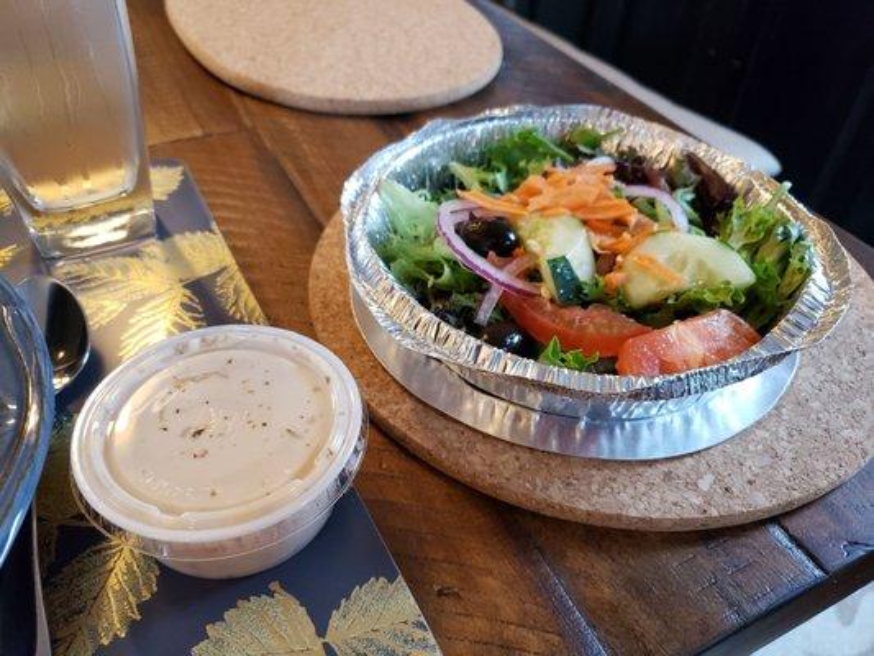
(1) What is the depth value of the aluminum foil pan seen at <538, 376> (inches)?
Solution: approximately 15 in
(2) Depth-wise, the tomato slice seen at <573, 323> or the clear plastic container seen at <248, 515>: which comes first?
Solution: the clear plastic container
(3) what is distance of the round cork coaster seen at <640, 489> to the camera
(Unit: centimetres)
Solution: approximately 38 cm
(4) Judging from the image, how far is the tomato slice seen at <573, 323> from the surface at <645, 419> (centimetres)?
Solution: approximately 4 cm
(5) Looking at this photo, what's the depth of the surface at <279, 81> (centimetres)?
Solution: approximately 57 cm
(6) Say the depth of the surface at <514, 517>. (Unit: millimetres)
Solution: approximately 383 mm
